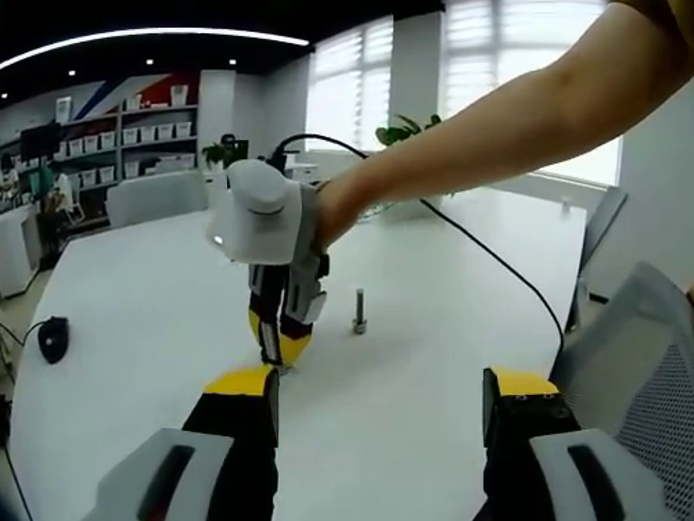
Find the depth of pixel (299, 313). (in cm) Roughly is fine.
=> 26 cm
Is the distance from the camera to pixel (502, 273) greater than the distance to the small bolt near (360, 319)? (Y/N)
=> Y
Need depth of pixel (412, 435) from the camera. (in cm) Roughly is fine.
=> 23 cm
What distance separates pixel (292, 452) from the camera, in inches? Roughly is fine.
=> 8 in
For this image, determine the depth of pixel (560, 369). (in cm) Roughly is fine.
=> 29 cm
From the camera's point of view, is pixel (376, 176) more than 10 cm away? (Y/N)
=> Y
